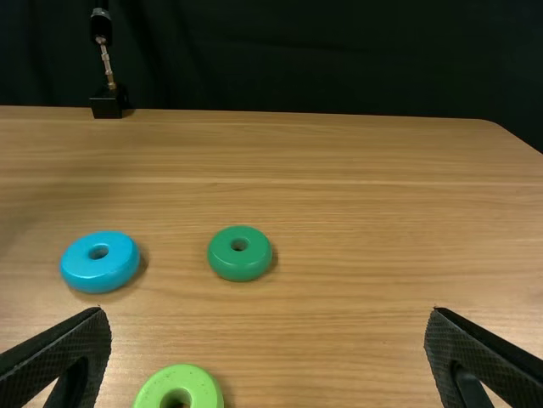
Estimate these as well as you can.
- Quick one: the light brown wooden table at (364,196) or pixel (41,68), which is farther out from the camera?
- The more distant is pixel (41,68).
- Depth of pixel (51,44) from the viewer?
- Roughly 24.3 inches.
- Of the two, pixel (529,218) and the dark cloth curtain at (297,54), which is closest to the camera?
- The closer one is pixel (529,218).
- Estimate the distance that separates the dark cloth curtain at (297,54) and the light brown wooden table at (364,196).
- approx 14.6 inches
